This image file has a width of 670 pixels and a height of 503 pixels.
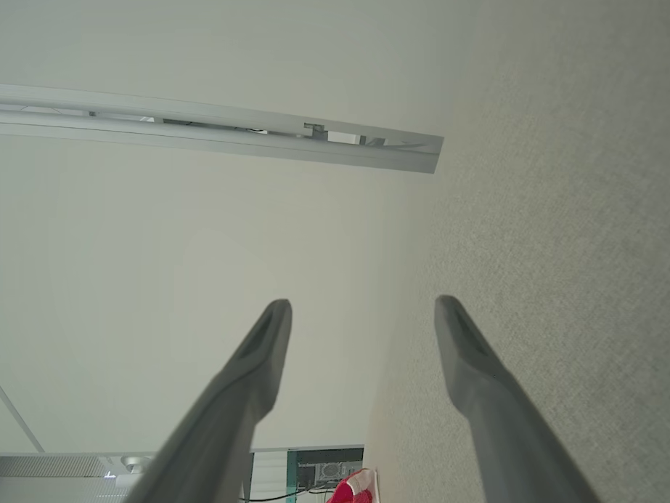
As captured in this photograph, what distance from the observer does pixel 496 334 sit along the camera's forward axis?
0.212 m

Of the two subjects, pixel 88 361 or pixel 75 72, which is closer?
pixel 75 72

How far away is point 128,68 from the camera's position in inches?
22.75

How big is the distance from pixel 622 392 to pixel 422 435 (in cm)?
25.2

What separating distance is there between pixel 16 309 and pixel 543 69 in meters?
1.040

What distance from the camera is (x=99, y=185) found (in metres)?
0.677

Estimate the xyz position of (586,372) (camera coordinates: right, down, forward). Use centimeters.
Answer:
(10.5, 5.0, 14.1)

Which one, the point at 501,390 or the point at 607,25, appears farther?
the point at 607,25

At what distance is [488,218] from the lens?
235 millimetres

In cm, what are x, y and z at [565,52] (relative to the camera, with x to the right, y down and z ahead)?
(11.2, -9.6, 16.1)

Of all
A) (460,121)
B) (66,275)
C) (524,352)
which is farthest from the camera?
(66,275)

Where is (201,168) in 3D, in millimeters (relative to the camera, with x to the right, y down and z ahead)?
(-244, -153, 667)

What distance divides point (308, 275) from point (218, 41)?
0.463 metres

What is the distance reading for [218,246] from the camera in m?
0.752

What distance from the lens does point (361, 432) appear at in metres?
1.083

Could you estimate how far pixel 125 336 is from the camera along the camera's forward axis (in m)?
0.859

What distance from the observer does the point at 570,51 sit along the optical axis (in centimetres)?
15.8

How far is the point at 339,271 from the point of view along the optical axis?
786 mm

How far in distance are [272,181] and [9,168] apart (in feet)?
1.517

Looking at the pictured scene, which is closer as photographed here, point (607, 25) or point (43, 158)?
point (607, 25)

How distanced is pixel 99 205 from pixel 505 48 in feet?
2.393

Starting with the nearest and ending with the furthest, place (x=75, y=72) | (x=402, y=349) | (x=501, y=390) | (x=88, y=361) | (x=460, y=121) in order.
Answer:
1. (x=501, y=390)
2. (x=460, y=121)
3. (x=402, y=349)
4. (x=75, y=72)
5. (x=88, y=361)

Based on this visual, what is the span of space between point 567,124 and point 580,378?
4.53 inches
